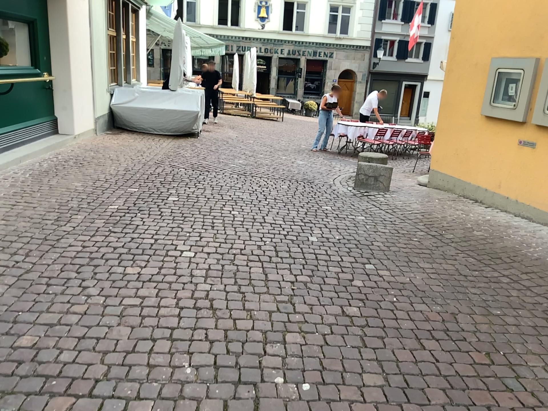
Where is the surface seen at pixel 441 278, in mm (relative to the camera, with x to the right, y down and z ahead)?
(1301, 551, 3457)

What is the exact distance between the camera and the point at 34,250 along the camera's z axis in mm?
3344

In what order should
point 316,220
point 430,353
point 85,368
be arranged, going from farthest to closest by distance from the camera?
point 316,220 > point 430,353 > point 85,368

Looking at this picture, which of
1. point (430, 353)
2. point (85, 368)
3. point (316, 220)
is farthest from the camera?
point (316, 220)

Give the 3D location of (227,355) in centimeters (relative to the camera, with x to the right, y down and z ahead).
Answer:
(-21, 74, 225)

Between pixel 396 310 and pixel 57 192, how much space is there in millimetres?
3707

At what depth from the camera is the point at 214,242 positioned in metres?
3.80

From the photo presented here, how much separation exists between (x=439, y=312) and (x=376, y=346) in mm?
676

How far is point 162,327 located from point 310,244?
1.82m

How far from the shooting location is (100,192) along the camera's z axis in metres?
4.97

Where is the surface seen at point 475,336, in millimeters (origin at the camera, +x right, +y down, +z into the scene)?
(1194, 757, 2645)

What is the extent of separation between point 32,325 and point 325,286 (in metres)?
1.79

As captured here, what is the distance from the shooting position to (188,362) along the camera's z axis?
218 centimetres

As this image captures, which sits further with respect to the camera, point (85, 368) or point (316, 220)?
point (316, 220)

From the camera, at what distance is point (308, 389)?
2.05m

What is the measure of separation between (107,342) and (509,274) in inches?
123

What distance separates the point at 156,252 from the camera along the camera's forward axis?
3.46m

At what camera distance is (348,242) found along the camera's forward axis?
162 inches

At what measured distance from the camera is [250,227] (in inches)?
169

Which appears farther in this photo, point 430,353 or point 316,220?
point 316,220

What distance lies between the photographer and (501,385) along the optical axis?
2207 millimetres

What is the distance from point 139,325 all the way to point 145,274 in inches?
26.3
